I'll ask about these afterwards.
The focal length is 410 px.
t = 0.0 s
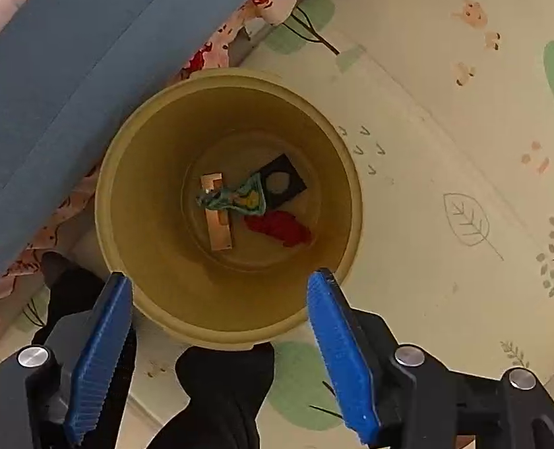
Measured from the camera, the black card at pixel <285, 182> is 653 millimeters away.
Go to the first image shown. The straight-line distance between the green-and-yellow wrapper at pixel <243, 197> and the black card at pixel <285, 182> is 74 millimeters.
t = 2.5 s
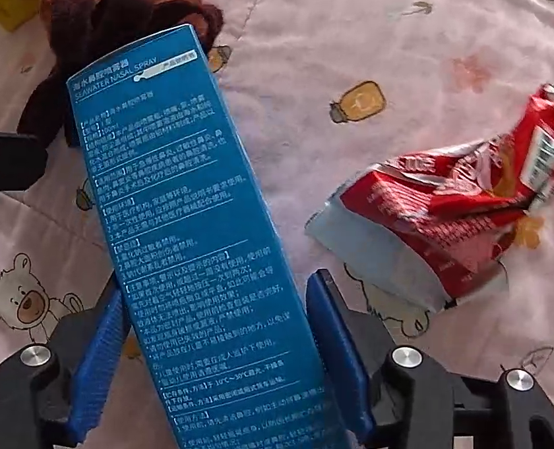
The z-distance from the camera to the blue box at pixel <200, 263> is 103 millimeters.
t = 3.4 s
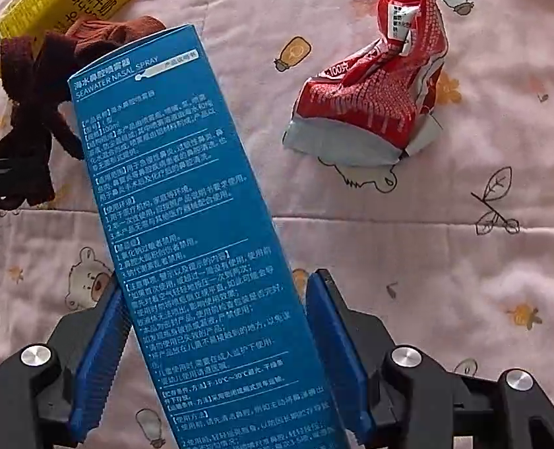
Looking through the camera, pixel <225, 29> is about 229 millimeters away.
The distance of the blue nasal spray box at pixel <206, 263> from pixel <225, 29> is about 182 millimeters.
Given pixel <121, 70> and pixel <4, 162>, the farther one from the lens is pixel <4, 162>.
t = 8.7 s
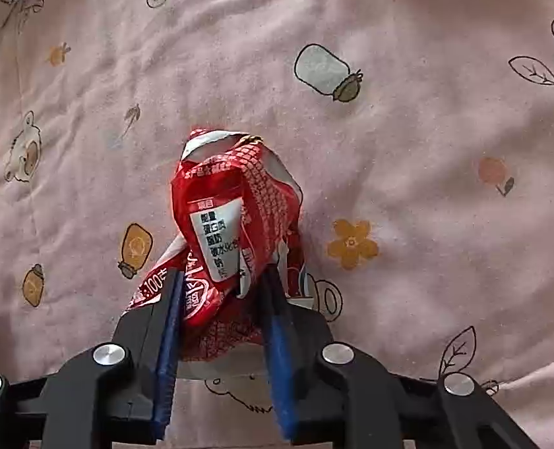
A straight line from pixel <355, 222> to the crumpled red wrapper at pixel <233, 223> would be 56 millimeters long.
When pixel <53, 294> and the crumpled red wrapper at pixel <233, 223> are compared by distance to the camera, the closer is the crumpled red wrapper at pixel <233, 223>.
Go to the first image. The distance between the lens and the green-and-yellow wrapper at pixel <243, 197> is 641 millimeters.
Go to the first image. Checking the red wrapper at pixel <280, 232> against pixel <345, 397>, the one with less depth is pixel <345, 397>.
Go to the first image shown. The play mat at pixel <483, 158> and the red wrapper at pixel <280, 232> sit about 376 millimeters from each other.
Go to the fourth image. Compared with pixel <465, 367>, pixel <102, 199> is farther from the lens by 39 millimeters.
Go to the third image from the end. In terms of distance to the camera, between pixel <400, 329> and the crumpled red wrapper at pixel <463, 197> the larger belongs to pixel <400, 329>.
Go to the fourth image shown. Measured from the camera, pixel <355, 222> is 139 millimeters away.
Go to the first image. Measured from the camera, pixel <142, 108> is 397 millimeters away.
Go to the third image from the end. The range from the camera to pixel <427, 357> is 81 millimeters.
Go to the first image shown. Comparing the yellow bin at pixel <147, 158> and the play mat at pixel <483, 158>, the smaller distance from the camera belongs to the yellow bin.
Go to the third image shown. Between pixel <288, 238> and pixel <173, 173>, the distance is 108 millimeters.
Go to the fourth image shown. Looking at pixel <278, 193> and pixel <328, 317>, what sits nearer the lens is pixel <278, 193>.
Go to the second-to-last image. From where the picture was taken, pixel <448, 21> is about 195 millimeters away.
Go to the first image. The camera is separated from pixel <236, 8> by 407 millimeters.
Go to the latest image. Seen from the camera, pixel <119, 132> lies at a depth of 166 millimeters.
